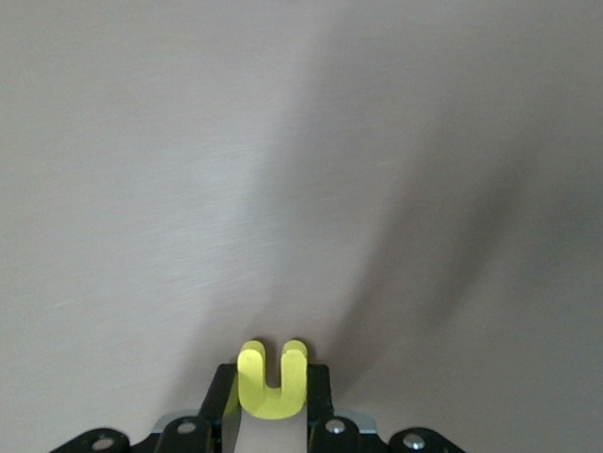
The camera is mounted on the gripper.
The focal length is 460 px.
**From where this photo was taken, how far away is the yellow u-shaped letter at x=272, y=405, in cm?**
15.2

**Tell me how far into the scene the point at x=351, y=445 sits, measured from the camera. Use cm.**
11.0

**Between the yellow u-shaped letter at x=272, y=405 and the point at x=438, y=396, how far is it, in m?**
0.058

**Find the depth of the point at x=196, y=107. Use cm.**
16.0

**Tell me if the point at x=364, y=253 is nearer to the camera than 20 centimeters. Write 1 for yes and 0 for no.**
1

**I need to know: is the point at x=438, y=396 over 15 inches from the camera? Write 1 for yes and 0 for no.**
0

